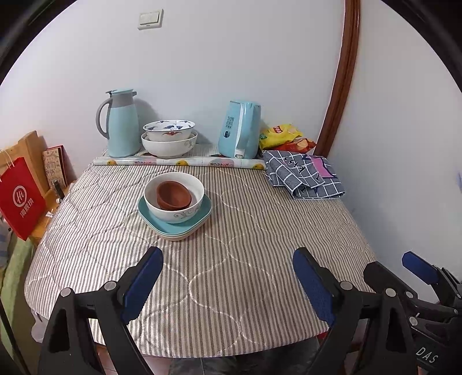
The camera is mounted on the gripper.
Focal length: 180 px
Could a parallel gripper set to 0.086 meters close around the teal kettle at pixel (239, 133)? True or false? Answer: false
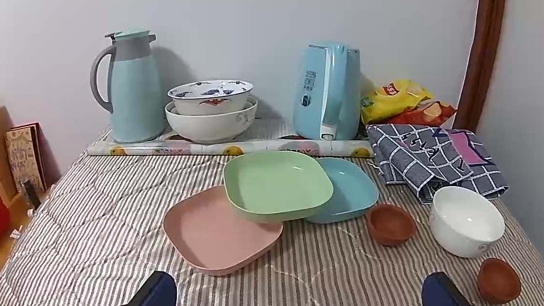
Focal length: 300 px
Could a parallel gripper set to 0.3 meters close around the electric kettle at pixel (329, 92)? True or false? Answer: true
